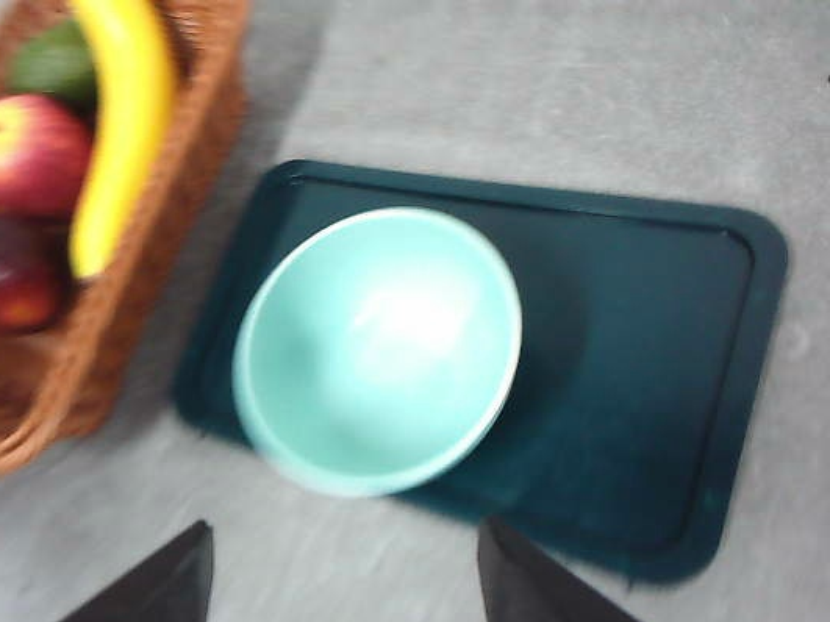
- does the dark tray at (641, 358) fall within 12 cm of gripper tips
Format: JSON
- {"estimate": false}
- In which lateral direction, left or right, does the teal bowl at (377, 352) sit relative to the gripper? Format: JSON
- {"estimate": "right"}
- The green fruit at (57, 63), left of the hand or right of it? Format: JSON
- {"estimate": "left"}
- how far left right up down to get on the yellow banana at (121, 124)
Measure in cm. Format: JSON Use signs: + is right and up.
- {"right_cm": -11.9, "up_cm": 5.9}
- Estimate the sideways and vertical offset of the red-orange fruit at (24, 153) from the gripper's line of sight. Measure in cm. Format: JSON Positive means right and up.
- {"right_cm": -17.5, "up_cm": 4.4}
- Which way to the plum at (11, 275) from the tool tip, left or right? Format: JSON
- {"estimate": "left"}
